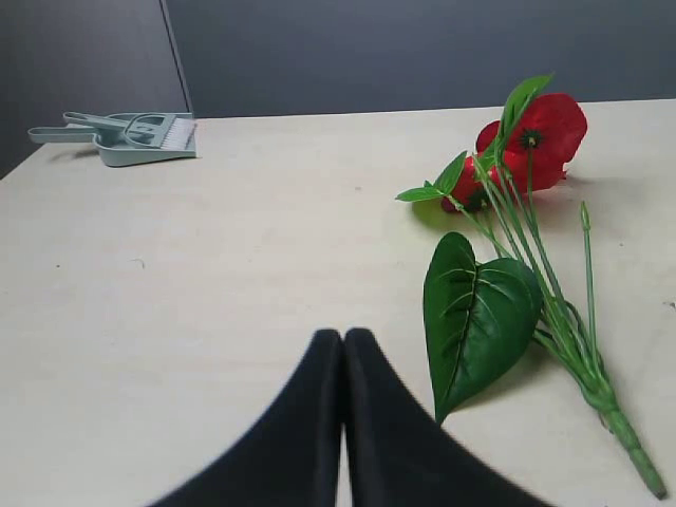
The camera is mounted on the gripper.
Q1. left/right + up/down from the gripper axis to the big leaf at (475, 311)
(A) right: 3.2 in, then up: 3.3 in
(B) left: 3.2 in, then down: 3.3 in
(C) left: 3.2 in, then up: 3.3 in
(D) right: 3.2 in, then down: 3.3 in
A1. (D) right: 3.2 in, then down: 3.3 in

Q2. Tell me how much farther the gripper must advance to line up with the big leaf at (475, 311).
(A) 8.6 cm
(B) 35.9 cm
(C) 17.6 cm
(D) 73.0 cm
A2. (C) 17.6 cm

